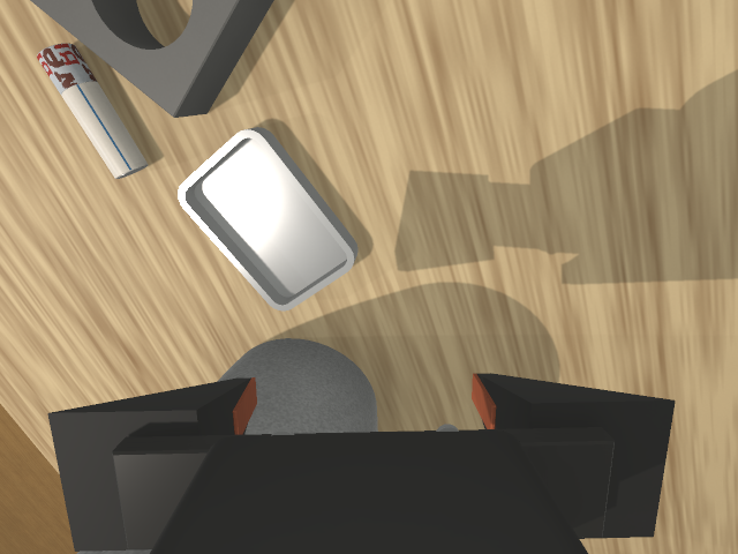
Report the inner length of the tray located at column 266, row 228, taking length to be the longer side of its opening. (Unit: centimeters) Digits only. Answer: 6.4
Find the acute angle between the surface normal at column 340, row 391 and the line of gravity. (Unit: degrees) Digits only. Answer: 84
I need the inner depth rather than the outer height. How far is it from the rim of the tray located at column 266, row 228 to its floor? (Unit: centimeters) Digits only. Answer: 0.8
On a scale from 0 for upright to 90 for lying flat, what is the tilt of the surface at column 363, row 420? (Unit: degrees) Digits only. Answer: 5
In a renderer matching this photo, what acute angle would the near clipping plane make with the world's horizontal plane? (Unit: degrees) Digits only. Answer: 25
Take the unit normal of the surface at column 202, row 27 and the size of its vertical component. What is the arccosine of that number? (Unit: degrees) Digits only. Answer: 0
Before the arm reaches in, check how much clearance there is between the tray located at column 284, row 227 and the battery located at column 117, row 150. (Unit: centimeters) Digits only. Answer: 1.8
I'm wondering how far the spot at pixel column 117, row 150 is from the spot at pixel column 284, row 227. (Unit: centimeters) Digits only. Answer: 7.2
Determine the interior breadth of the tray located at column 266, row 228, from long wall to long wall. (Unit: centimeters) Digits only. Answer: 4.2
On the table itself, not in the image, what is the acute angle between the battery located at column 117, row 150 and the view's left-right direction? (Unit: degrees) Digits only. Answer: 66
